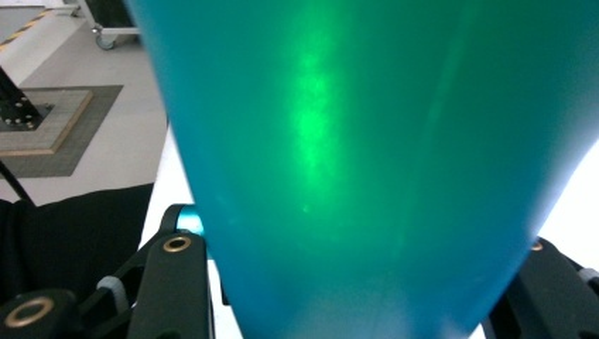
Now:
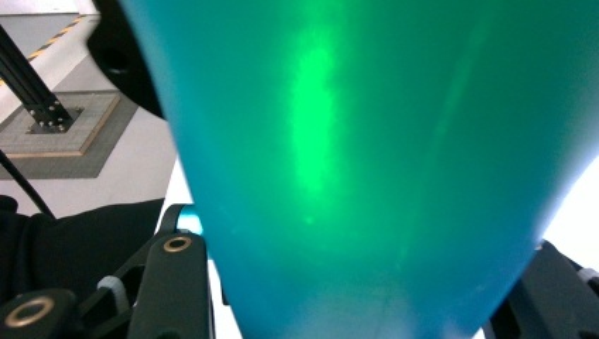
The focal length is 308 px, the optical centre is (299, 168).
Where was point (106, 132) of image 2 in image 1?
[79, 129]
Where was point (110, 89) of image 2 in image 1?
[83, 85]
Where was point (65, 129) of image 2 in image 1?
[35, 126]
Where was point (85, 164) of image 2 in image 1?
[57, 162]
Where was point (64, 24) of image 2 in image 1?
[28, 18]
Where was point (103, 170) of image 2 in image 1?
[78, 168]
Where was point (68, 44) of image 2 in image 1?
[34, 38]
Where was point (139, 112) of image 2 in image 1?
[114, 108]
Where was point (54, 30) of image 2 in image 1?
[17, 24]
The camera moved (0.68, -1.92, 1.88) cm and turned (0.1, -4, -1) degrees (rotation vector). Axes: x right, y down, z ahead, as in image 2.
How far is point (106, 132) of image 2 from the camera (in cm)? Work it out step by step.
Match in image 1: (79, 129)
Lens distortion: small
With the camera's turn undone = (79, 129) rotated by (-0.1, 4, 1) degrees = (111, 128)
Disparity in x = 111 - 106 = 5 px, too small to triangulate
Estimated depth ≈ 130.8 cm
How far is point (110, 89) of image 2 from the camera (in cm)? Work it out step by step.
Match in image 1: (83, 85)
Lens distortion: small
With the camera's turn undone = (83, 85) rotated by (-0.1, 4, 1) degrees = (115, 86)
Disparity in x = 115 - 110 = 5 px, too small to triangulate
Estimated depth ≈ 151.3 cm
